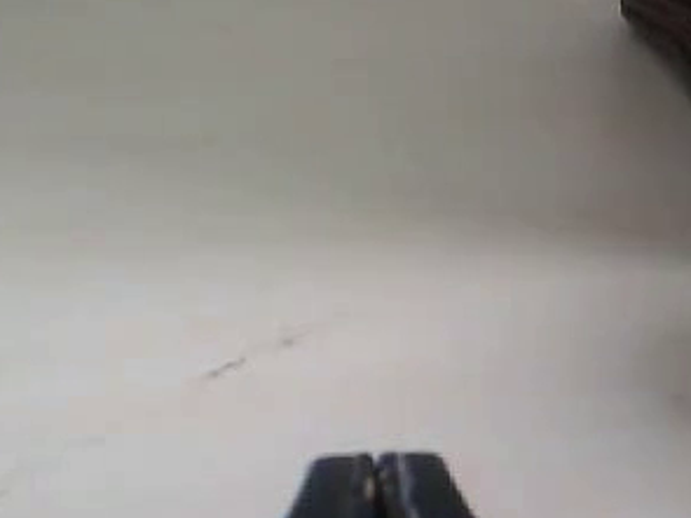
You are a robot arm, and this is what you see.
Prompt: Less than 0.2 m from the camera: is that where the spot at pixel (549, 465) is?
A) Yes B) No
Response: B

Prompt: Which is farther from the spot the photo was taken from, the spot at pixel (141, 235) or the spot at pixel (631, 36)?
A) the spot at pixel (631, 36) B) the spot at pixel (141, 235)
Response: A

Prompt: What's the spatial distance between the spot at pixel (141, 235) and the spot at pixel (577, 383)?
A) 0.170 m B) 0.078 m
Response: A

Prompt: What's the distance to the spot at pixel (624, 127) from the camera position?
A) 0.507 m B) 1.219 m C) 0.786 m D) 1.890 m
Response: A

